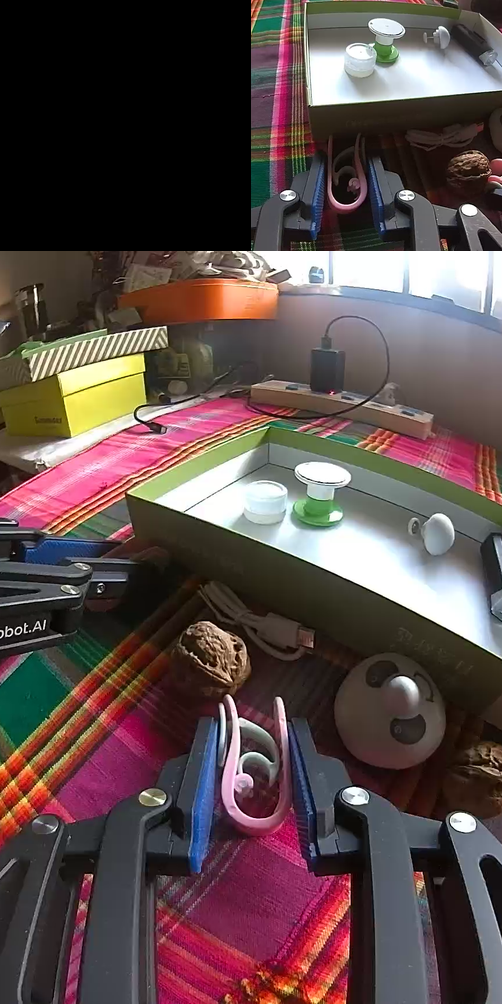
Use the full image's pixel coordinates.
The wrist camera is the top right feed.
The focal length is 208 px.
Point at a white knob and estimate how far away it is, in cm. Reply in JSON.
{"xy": [440, 37], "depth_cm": 20.0}
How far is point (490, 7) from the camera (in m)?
0.257
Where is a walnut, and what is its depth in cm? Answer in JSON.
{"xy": [466, 170], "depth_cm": 10.2}
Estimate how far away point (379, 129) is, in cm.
13.4
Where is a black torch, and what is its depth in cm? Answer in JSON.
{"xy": [473, 44], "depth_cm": 20.5}
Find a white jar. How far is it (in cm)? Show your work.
Location: (360, 59)
Opposite edges: (344, 58), (375, 62)
Apparent size = sqrt((375 - 344)^2 + (62 - 58)^2) = 31 px
Actual size ≈ 2.6 cm
Distance = focal length * actual size / apparent size = 208 * 2.6 / 31 = 17.4 cm
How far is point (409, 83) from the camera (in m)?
0.175
